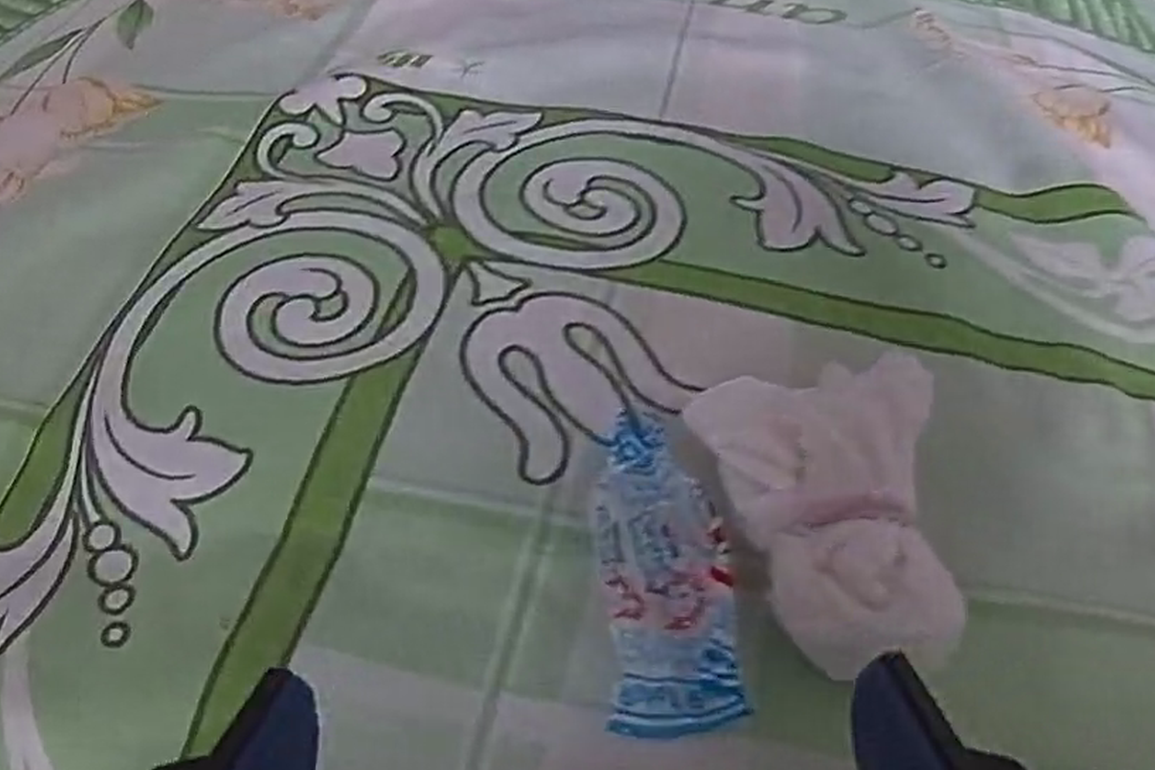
1. What is the camera-frame offset (left/right, up/down, forward/back) of the blue-and-white wrapper at (671,595) relative to the crumpled white tissue at (845,510)? [centimeters]
left: 3.6cm, down: 1.8cm, forward: 0.7cm
2. Is the 4cm opening of the gripper too small for the blue-and-white wrapper at (671,595)? Return a boolean.
false
